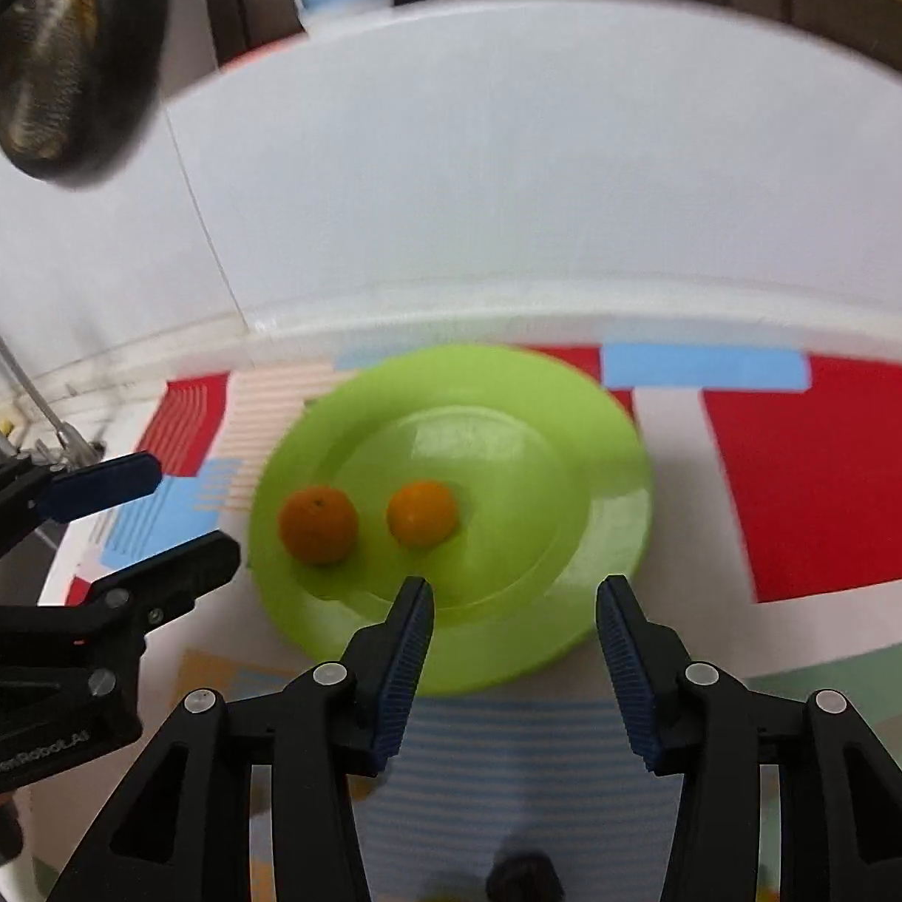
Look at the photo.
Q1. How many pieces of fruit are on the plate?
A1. There are two pieces of fruit on the plate.

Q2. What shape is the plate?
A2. The plate is round.

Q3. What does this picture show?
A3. Black robot grippers are near a green plate holding two orange fruits, on a colourful patterned surface by a white wall.

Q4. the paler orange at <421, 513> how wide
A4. About 1.4in.

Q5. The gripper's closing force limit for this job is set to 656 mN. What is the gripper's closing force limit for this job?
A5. 656 mN

